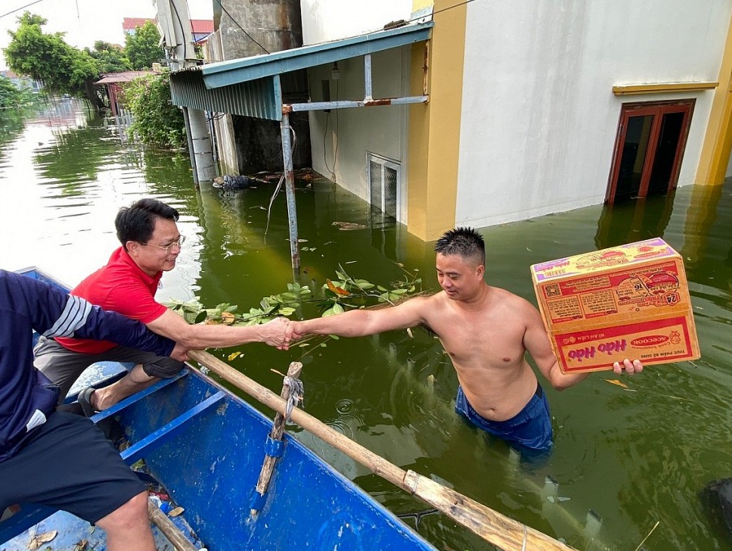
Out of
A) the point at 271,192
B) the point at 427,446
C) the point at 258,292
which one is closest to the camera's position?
the point at 427,446

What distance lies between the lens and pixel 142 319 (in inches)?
119

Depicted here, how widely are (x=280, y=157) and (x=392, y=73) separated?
25.4 ft

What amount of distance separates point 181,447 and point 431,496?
2161 millimetres

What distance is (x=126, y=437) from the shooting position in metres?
3.79

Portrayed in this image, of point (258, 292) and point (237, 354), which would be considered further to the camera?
point (258, 292)

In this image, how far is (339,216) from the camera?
33.1ft

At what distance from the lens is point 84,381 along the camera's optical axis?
165 inches

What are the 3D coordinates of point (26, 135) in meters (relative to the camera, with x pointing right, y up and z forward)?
(-20.60, 8.50, 26.73)

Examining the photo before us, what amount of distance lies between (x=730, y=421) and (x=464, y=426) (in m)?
2.43

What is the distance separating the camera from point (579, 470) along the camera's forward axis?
11.9 ft

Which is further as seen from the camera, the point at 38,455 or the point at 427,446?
the point at 427,446

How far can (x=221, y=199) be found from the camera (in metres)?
12.0

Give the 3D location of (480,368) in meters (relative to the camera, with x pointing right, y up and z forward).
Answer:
(0.81, -0.66, 3.18)

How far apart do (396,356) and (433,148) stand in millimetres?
3963

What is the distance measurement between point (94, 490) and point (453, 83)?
7.13m

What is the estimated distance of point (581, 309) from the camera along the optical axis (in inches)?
92.8

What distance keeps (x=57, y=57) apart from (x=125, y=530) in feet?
157

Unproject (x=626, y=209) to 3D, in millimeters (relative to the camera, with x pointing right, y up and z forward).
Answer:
(5608, 1428, 9748)

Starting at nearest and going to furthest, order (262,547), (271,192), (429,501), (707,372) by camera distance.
(429,501)
(262,547)
(707,372)
(271,192)

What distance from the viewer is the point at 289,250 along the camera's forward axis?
27.3ft

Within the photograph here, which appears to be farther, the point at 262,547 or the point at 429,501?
the point at 262,547

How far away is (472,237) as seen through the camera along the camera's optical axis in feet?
9.40
